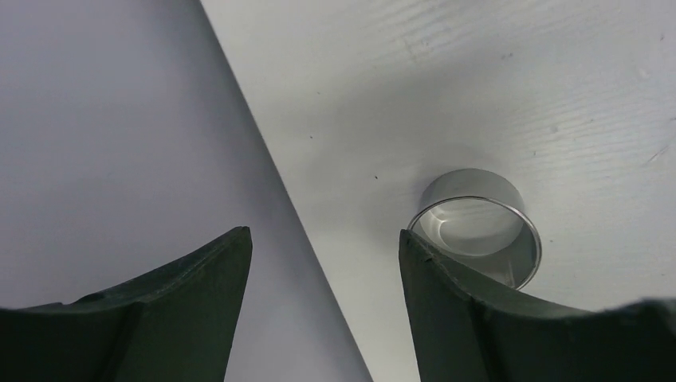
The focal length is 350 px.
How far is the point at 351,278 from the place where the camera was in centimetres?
24.9

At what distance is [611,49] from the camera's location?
0.465 ft

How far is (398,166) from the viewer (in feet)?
0.65

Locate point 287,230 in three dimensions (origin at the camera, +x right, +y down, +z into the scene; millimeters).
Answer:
(-35, 25, 249)

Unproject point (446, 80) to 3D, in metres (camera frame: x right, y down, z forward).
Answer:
(0.054, -0.056, 0.169)

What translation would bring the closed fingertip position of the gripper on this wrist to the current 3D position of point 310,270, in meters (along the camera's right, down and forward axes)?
(-0.014, 0.041, 0.113)

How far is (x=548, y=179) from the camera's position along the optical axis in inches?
6.80

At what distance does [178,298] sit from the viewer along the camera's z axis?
82 millimetres

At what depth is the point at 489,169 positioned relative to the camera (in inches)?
7.12

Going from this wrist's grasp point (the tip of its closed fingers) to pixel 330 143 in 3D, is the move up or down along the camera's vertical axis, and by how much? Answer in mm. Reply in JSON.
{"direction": "up", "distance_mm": 48}

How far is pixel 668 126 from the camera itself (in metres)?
0.15

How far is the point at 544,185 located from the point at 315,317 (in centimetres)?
18.6

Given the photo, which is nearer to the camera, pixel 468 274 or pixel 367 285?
pixel 468 274

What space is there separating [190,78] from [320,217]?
0.396 ft

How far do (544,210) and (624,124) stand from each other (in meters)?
0.05

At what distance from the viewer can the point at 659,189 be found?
0.16 metres

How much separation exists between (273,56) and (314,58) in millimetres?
25

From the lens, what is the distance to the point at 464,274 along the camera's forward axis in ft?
0.30

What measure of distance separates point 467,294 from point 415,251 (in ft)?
0.13

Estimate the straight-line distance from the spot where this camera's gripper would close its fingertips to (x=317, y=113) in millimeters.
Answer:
82

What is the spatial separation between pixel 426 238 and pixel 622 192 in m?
0.10

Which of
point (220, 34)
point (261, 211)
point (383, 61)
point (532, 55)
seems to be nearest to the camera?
point (532, 55)

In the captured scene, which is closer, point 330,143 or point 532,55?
point 532,55

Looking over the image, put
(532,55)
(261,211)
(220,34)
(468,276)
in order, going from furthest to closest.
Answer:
1. (261,211)
2. (220,34)
3. (532,55)
4. (468,276)

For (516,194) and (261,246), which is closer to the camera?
(516,194)

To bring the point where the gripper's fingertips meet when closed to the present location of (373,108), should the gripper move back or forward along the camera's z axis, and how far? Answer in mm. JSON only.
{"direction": "forward", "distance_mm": 38}

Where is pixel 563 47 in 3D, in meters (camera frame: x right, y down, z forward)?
(0.098, -0.064, 0.147)
